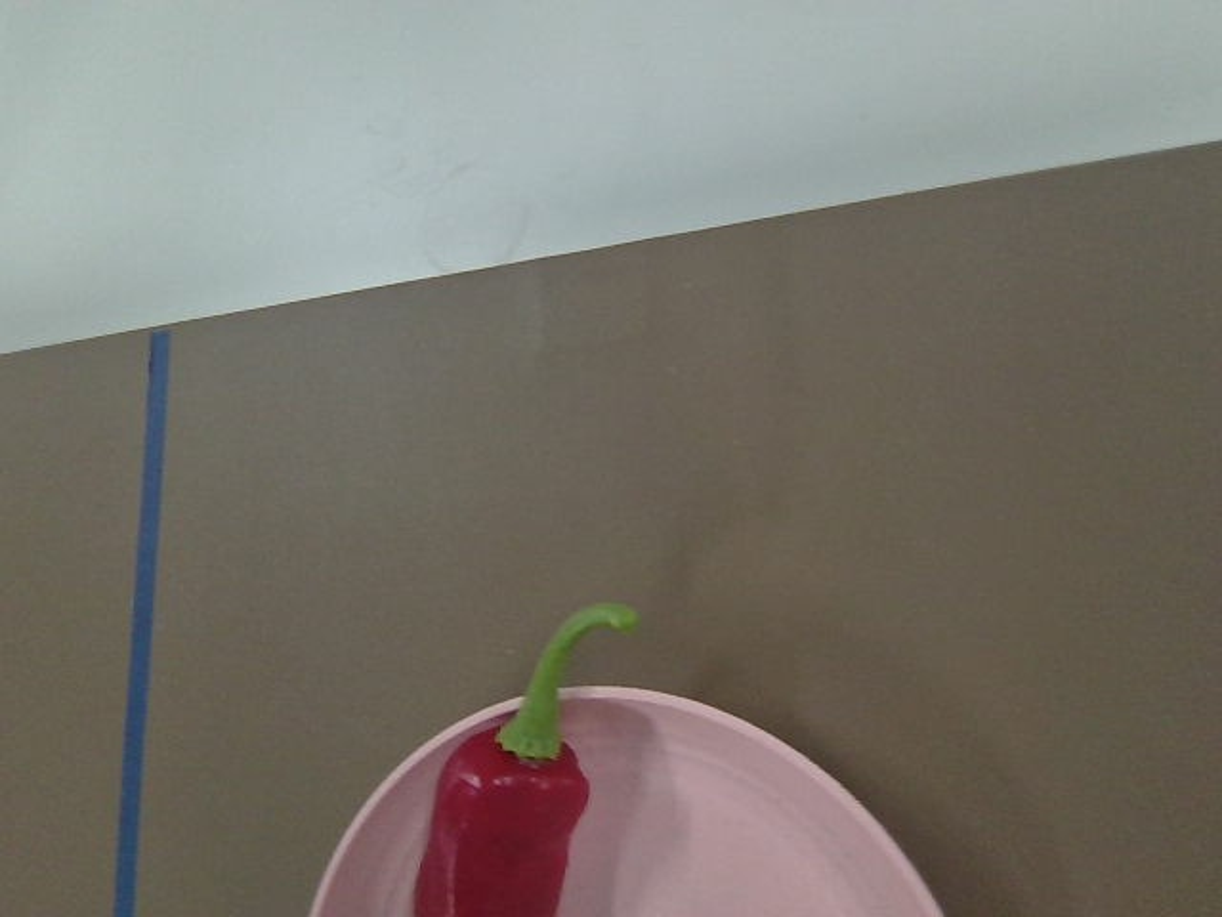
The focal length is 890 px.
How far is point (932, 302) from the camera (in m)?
0.258
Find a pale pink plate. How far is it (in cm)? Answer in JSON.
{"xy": [711, 820], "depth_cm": 25.5}
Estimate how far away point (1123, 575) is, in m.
0.233
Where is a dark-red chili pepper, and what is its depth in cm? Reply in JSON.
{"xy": [510, 797], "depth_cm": 23.7}
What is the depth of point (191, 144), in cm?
51.0
